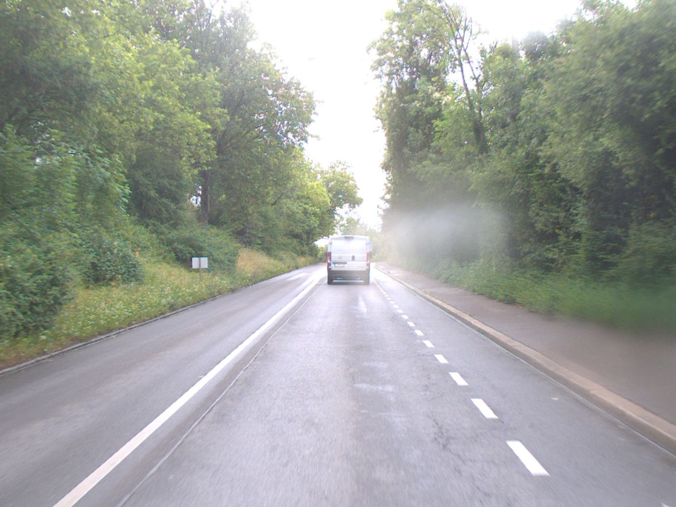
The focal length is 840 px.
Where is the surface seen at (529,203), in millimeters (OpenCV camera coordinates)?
(5234, -1298, 22824)

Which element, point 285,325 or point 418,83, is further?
point 418,83

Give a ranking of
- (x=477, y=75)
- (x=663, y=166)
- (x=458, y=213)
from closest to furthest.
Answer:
1. (x=663, y=166)
2. (x=477, y=75)
3. (x=458, y=213)

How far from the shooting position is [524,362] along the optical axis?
11691 mm

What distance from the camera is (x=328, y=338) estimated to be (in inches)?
587

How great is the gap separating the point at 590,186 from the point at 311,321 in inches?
258

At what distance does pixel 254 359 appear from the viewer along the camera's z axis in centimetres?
1190

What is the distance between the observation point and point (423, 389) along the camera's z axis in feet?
30.9

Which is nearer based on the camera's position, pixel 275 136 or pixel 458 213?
pixel 458 213

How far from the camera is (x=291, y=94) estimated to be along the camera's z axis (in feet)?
183

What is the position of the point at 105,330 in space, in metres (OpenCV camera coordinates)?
(-4.82, 1.53, 17.69)

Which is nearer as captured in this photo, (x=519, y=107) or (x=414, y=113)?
(x=519, y=107)

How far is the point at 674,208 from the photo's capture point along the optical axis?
11827 mm

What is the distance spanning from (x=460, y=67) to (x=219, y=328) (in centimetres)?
1735

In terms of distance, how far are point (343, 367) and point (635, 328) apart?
14.7 ft

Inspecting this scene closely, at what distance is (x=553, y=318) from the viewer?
658 inches

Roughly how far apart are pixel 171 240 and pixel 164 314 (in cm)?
1416

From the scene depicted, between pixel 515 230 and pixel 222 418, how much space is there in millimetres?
18088

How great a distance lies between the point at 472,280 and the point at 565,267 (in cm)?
900

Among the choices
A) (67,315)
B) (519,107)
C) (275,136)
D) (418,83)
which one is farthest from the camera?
(275,136)

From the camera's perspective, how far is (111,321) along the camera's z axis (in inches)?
719

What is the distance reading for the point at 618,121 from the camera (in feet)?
39.0

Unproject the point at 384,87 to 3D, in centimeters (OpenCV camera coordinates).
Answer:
(267, -920, 4880)
